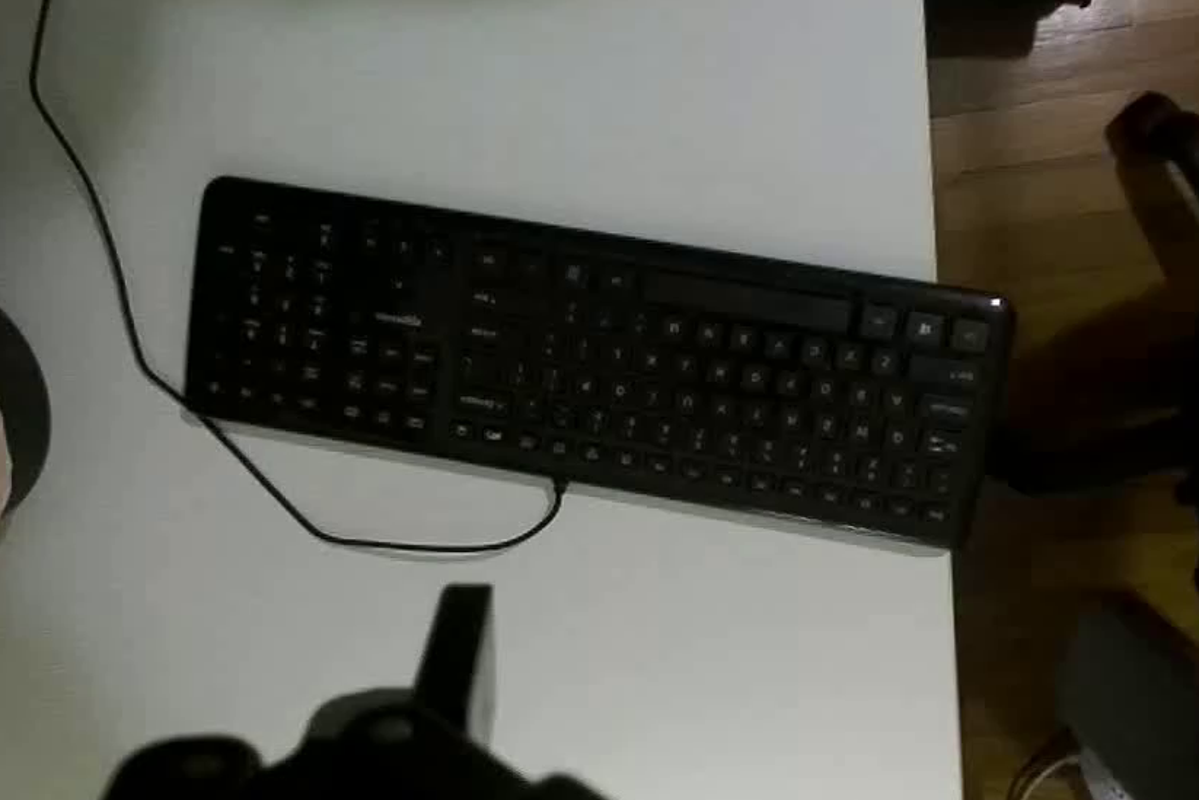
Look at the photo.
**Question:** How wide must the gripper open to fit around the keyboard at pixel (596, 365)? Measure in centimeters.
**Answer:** About 13.7cm.

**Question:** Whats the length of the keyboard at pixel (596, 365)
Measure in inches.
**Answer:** About 17.9in.

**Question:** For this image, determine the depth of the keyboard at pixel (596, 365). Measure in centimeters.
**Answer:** About 59.3cm.

